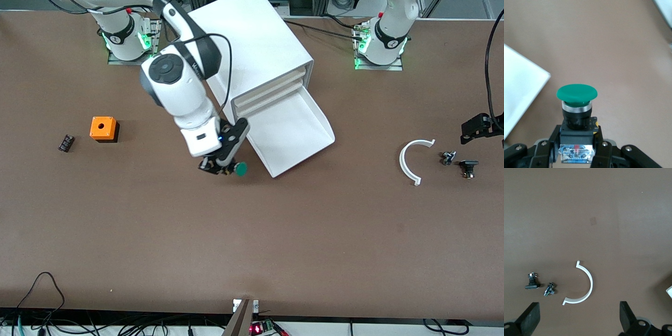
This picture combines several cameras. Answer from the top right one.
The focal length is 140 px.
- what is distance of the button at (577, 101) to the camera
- 0.124 meters from the camera.
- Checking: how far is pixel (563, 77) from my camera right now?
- I'd estimate 0.406 meters.
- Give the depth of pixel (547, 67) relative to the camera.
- 0.408 meters from the camera.
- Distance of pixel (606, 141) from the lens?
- Close to 0.121 meters.
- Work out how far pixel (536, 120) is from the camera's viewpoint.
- 0.379 meters from the camera.
